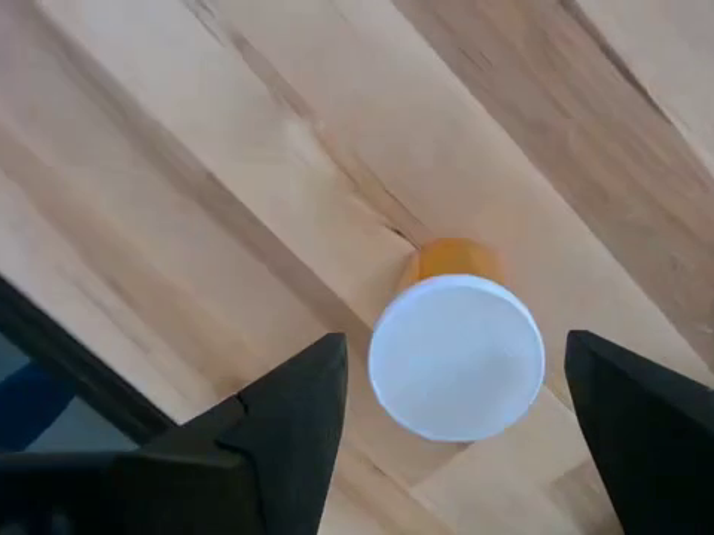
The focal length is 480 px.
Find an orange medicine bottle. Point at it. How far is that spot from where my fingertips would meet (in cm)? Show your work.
Where the fingertips would meet: at (464, 350), depth ~ 10.9 cm
Orange medicine bottle: at (457, 357), depth ~ 12.1 cm
Ahead = object depth - fingertip depth = 12.1 - 10.9 = 1.2 cm
Right of the fingertips ~ -0.1 cm
Down from the fingertips ~ 0.4 cm
Total distance = sqrt(ahead**2 + right**2 + down**2) = sqrt(1.2**2 + (-0.1)**2 + 0.4**2) = 1.3 cm
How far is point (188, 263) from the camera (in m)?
0.189
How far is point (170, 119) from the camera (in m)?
0.174
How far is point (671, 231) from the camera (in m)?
0.178
